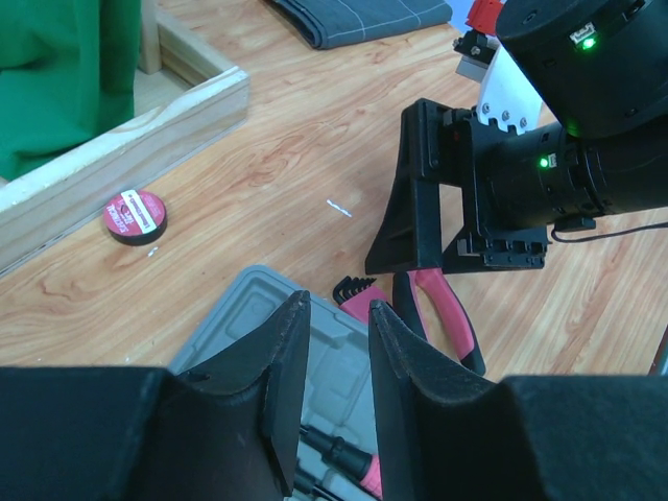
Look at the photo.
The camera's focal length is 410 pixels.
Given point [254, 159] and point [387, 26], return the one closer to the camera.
point [254, 159]

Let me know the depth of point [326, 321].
11.1in

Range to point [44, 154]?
11.8in

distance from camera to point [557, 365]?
13.3in

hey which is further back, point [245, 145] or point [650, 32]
point [245, 145]

